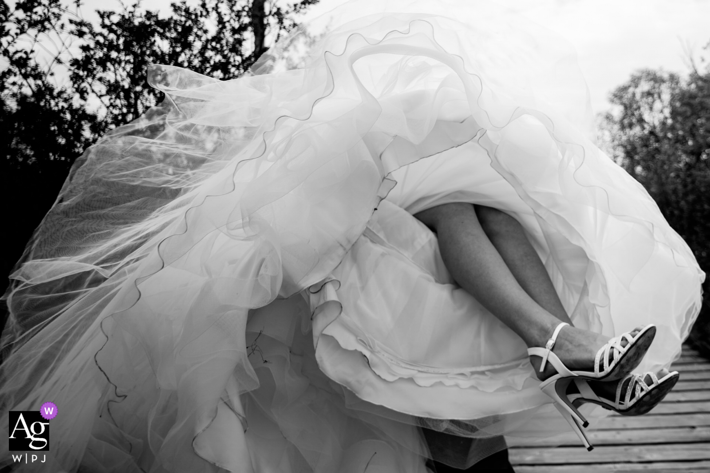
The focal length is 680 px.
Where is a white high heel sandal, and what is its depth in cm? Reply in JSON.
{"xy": [600, 372], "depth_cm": 114.6}
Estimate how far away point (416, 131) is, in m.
1.264
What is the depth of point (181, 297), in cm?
122.2
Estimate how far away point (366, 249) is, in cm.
136.1
